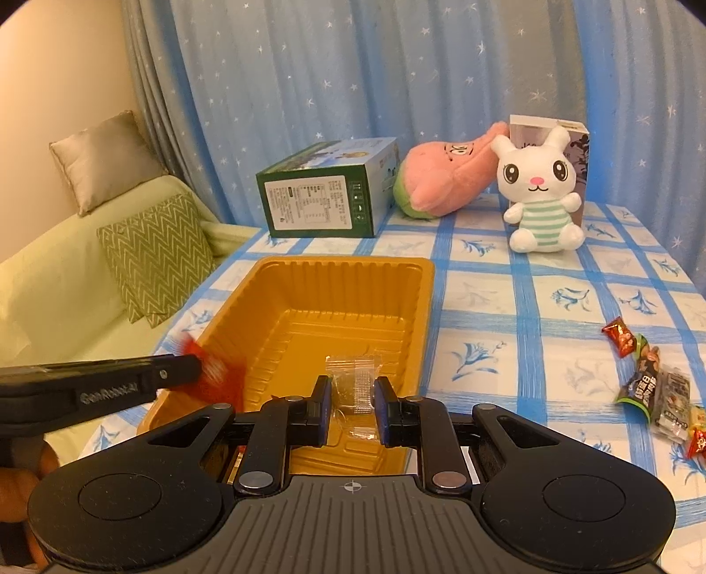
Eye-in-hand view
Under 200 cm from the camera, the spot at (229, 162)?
Yes
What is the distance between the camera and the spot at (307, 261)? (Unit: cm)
The camera is 39 cm from the spot at (307, 261).
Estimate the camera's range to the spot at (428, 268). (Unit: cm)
Close to 34 cm.
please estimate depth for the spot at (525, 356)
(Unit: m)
Roughly 0.30 m.
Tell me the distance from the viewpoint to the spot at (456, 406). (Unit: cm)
About 28 cm from the camera.
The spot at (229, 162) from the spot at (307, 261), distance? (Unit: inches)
Close to 40 in.
